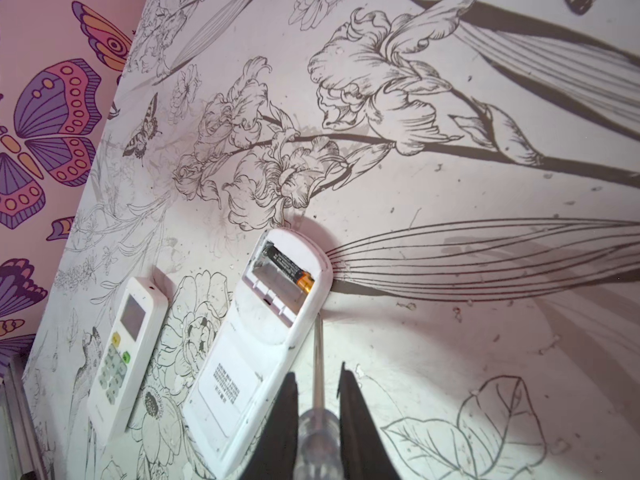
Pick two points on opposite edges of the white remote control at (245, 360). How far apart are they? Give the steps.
Actual size ~ 14.8 cm
Opposite edges: (200, 452), (307, 239)
Apparent size = sqrt((307 - 200)**2 + (452 - 239)**2) = 238 px
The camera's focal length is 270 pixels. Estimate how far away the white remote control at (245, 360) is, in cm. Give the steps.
Depth = focal length * actual size / apparent size = 270 * 14.8 / 238 = 16.8 cm
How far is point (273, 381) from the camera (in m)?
0.155
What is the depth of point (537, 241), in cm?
11.4
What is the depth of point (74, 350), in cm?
33.6
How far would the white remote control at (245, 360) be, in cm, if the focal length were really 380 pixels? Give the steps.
Depth = focal length * actual size / apparent size = 380 * 14.8 / 238 = 23.6 cm
